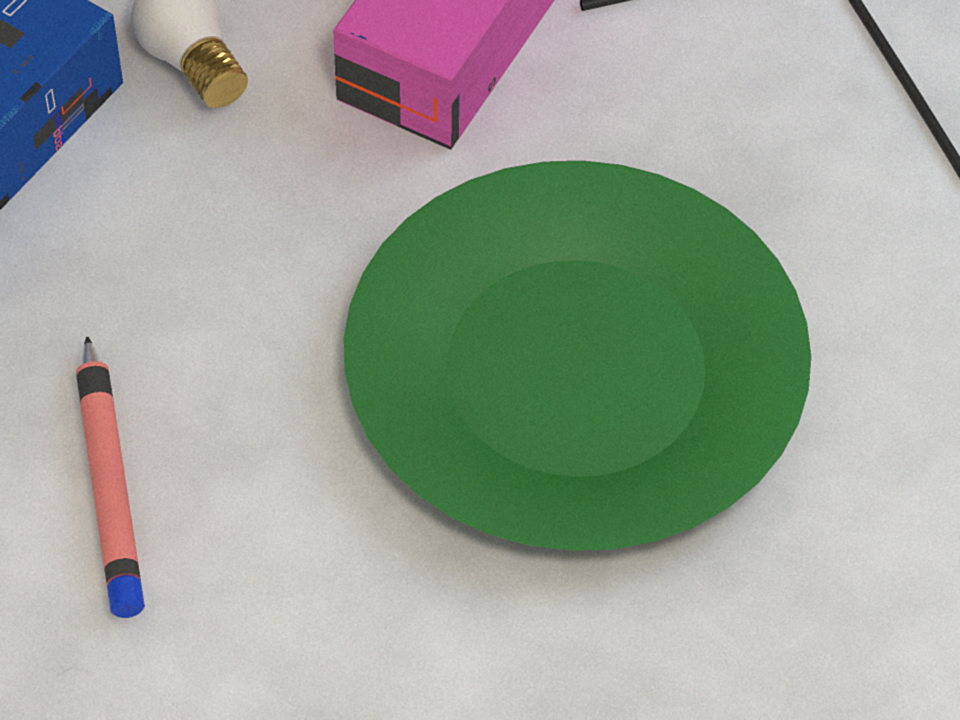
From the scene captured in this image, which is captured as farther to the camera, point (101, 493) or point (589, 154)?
point (589, 154)

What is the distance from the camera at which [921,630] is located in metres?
0.856

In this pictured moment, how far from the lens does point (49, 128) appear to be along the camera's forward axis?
0.936m

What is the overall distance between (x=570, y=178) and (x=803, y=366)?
100mm

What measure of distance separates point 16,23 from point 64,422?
0.441ft

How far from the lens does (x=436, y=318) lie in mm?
906

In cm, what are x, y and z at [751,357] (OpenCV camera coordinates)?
(8.4, -0.1, 89.6)

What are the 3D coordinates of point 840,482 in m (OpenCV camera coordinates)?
(0.109, 0.037, 0.884)

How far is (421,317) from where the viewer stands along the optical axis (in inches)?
35.58

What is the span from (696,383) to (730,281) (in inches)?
1.42

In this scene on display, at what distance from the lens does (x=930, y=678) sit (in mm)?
848

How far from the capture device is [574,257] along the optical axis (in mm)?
923

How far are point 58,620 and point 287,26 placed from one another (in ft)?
0.767

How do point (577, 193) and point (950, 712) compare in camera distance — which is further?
point (577, 193)

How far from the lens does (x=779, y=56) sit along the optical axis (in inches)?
38.39

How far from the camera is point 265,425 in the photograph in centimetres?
89.3
